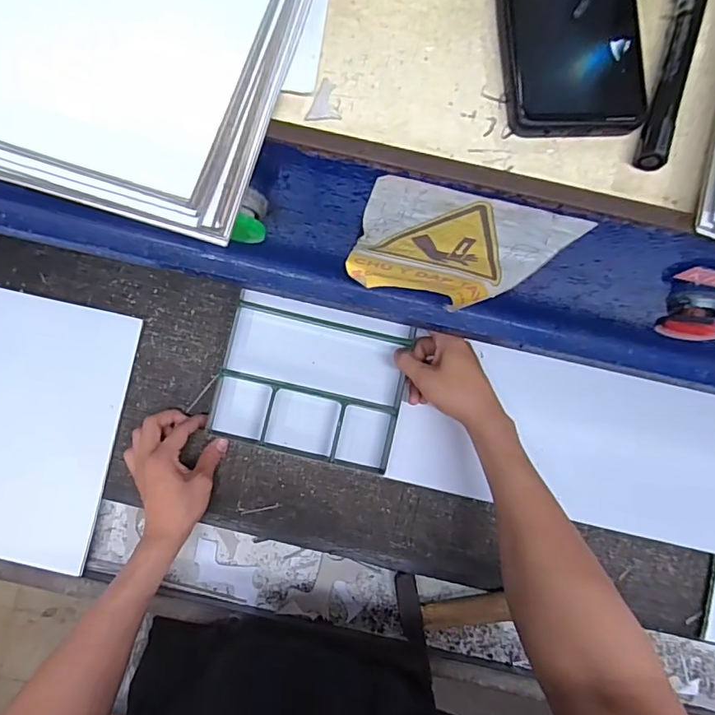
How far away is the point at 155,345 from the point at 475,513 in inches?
16.62

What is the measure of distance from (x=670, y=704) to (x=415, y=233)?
355 millimetres

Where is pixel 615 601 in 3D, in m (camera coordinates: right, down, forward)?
(0.195, 0.188, 0.395)

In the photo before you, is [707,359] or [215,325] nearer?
[707,359]

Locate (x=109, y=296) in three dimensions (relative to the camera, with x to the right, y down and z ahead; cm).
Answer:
(-29.5, -7.1, 57.3)

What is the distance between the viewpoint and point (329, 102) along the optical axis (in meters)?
0.301

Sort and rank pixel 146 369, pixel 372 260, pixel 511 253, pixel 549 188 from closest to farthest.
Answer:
1. pixel 549 188
2. pixel 511 253
3. pixel 372 260
4. pixel 146 369

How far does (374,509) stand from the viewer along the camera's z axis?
576mm

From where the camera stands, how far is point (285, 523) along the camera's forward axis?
1.835 feet

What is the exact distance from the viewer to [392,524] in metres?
0.576

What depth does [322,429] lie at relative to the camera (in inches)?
22.54

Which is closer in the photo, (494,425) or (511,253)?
(511,253)

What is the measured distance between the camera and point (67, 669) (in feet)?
1.198

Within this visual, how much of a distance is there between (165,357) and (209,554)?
239 mm

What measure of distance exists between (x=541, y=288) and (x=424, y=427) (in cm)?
22.1

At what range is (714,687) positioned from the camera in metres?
0.617

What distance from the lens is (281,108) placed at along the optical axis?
11.56 inches

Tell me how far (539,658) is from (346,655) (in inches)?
6.79

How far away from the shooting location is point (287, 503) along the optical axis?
0.563 m

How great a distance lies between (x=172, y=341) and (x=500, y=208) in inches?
15.96

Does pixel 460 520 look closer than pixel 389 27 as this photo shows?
No

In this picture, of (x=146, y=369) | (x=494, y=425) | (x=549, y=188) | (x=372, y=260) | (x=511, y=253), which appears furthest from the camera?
(x=146, y=369)

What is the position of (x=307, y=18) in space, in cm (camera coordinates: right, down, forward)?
(-3.1, -19.3, 30.6)
